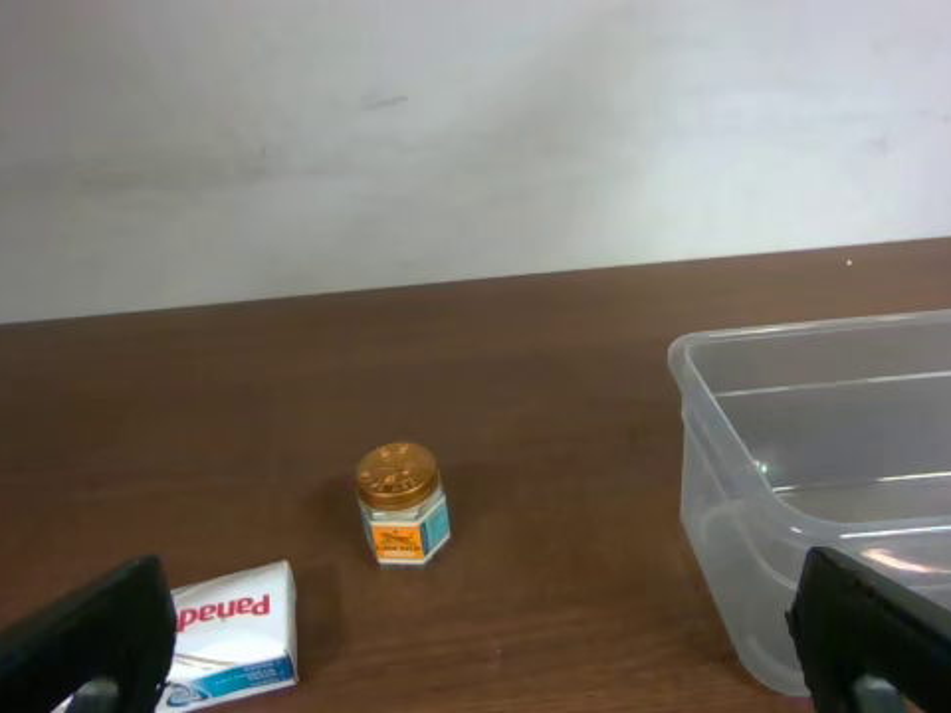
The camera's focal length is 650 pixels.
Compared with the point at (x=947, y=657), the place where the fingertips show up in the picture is higher.
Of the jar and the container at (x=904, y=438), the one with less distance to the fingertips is the jar.
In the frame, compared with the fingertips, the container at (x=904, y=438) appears higher.
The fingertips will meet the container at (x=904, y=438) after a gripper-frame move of 21.2 cm right, 10.8 cm down and 20.4 cm forward.
